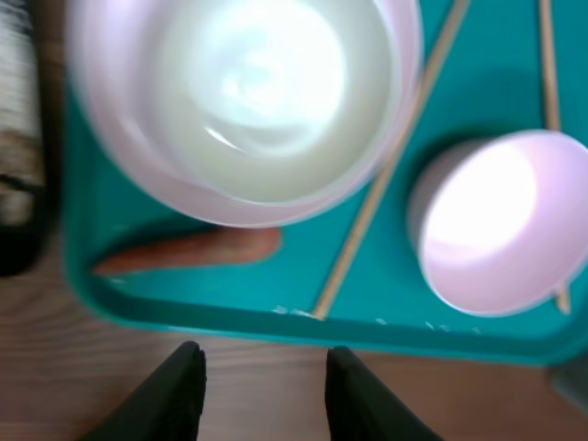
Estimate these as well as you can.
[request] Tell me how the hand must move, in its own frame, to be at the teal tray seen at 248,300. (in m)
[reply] 0.014 metres left, 0.108 metres down and 0.166 metres forward
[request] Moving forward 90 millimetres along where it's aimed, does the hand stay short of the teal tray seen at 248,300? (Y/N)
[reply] Y
